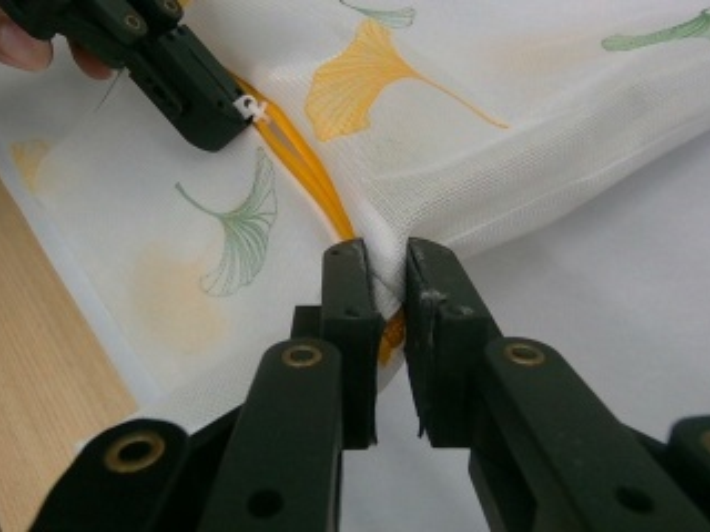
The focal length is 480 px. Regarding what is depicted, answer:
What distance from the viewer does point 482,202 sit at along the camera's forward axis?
0.414ft

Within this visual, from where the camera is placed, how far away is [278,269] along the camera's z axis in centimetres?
17.9

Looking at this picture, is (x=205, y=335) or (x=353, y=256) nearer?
(x=353, y=256)

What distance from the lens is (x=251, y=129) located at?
0.622 feet

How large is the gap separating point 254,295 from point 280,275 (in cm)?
1.2

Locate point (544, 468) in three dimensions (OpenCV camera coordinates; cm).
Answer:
(2.1, 2.2, 5.3)

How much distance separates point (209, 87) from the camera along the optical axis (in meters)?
0.17

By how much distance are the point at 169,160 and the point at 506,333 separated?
15.9cm

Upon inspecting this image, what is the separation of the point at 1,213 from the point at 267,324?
0.17 metres

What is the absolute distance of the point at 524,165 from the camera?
12.9cm

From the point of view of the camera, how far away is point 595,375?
5.66 inches

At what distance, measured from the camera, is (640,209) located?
0.16 meters

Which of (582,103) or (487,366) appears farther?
(582,103)

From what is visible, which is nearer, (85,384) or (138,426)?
(138,426)

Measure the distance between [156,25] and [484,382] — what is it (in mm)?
158

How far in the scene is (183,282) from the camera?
18.9 centimetres

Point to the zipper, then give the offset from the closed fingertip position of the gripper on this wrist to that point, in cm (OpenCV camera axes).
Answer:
(302,167), offset (-2.7, -4.0, 5.2)

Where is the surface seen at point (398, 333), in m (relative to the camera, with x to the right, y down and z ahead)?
(0.009, 0.014, 0.102)
